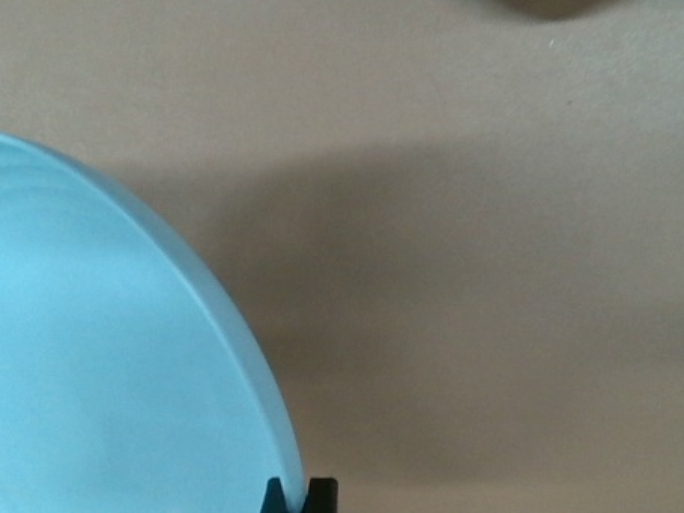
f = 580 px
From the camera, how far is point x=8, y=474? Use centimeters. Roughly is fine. Estimated at 20 cm.
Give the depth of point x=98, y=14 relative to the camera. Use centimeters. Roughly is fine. Its depth is about 32 cm.
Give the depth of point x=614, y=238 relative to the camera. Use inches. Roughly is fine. Point x=614, y=238 sits about 12 in away.
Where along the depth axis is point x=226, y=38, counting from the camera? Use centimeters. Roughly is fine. Point x=226, y=38 sits about 31 cm away.
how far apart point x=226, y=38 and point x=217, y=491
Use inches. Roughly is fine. roughly 9 in
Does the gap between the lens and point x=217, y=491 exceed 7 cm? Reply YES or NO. YES
